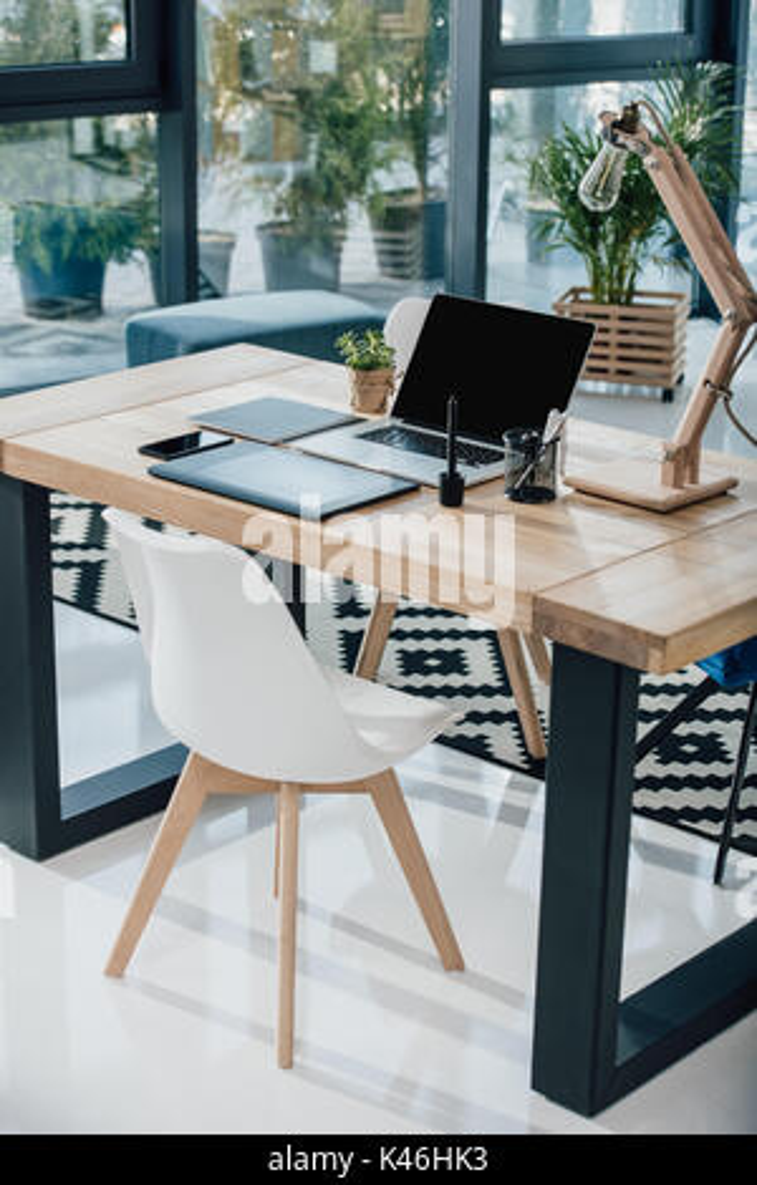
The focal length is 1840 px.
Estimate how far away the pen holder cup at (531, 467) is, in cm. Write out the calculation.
Edge pixels: (531, 430), (531, 504)
Real span across the view ≈ 11.6 cm
Span in the image = 504 - 430 = 74 px
Depth = focal length × real span / span in the image = 1840 × 11.6 / 74 = 288.4 cm
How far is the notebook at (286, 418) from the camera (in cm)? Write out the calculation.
Edge pixels: (194, 419), (359, 419)
Real span across the view ≈ 29.4 cm
Span in the image = 359 - 194 = 165 px
Depth = focal length × real span / span in the image = 1840 × 29.4 / 165 = 327.9 cm
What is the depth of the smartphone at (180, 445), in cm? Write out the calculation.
Edge pixels: (142, 456), (223, 433)
Real span across the view ≈ 14.4 cm
Span in the image = √((223 - 142)² + (456 - 433)²) = 84 px
Depth = focal length × real span / span in the image = 1840 × 14.4 / 84 = 315.4 cm
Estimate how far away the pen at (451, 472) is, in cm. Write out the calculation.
Edge pixels: (451, 395), (451, 509)
Real span across the view ≈ 17.7 cm
Span in the image = 509 - 395 = 114 px
Depth = focal length × real span / span in the image = 1840 × 17.7 / 114 = 285.7 cm
